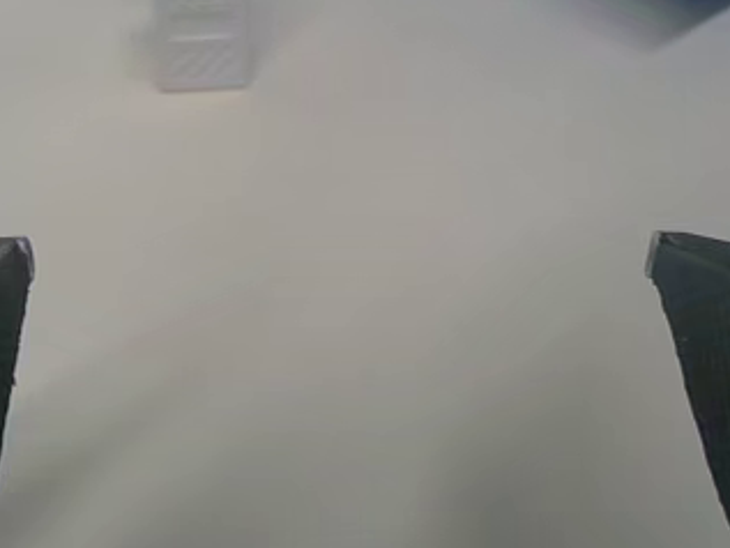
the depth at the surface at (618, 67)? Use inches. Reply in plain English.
The depth of the surface at (618, 67) is 8.1in.
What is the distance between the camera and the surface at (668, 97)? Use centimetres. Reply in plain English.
The distance between the lens and the surface at (668, 97) is 20.0cm.
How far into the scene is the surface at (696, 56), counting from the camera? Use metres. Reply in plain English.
Looking through the camera, the surface at (696, 56) is about 0.209m away.
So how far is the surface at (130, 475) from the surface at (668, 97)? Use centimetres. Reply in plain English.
The distance of the surface at (130, 475) from the surface at (668, 97) is about 14.0cm.
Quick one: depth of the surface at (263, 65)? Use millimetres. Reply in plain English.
From the viewpoint of this photo, the surface at (263, 65) is 195mm away.
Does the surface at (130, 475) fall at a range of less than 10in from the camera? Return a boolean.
True
